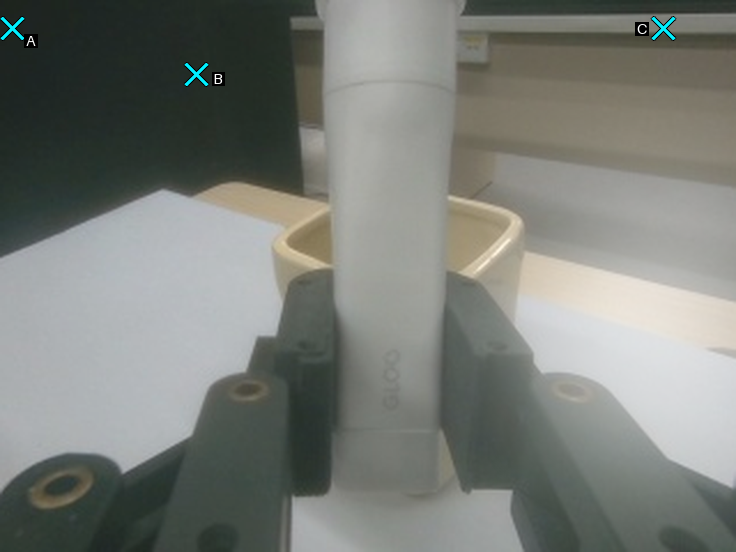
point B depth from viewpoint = 50.2 in.
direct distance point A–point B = 18.2 in.
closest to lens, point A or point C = Point A.
